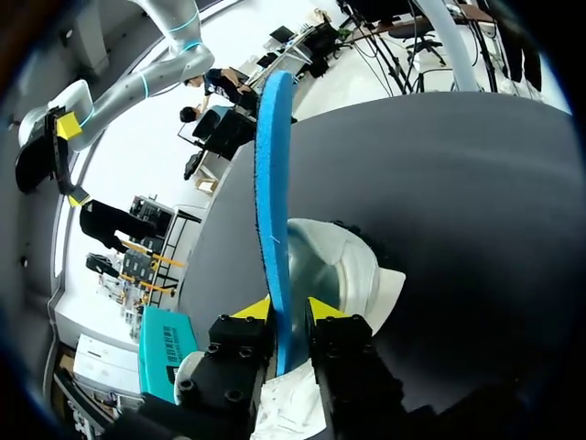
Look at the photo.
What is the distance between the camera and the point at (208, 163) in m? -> 2.26 m
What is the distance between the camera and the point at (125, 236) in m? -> 1.89 m
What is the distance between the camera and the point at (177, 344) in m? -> 0.37 m
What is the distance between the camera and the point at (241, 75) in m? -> 2.19 m
